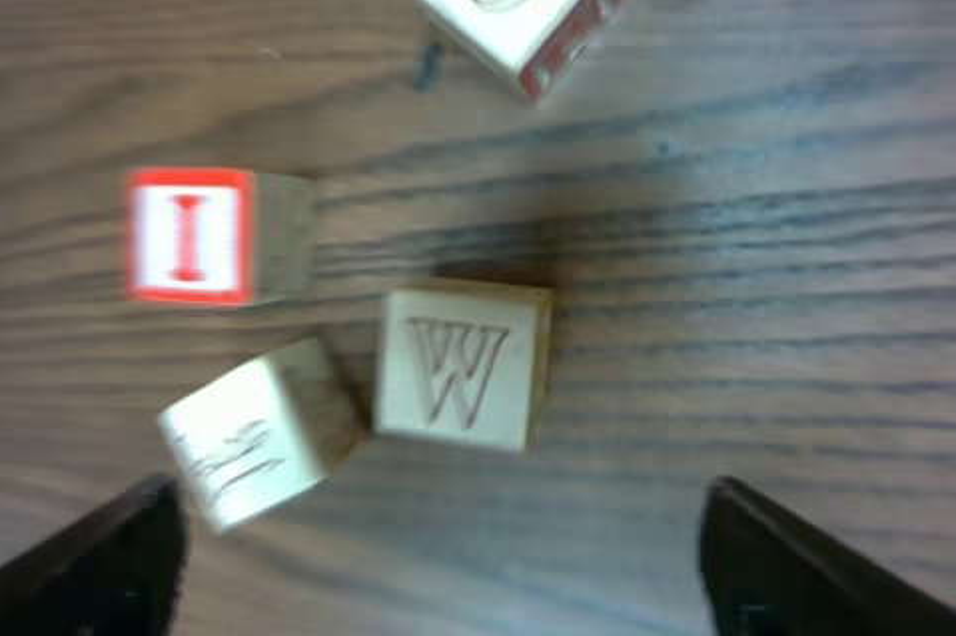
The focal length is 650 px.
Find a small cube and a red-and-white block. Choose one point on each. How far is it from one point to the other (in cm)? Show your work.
Small cube: pixel (266, 429), depth ≈ 13.9 cm
Red-and-white block: pixel (220, 218), depth ≈ 13.9 cm
Gap in the image plane ≈ 4.7 cm
Depth gap = 13.9 − 13.9 = 0.0 cm
Straight-line distance = √(gap in the image plane² + depth gap²) = √(4.7² + 0.0²) = 4.7 cm
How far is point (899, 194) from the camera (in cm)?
13.1
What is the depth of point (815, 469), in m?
0.139
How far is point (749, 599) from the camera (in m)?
0.081
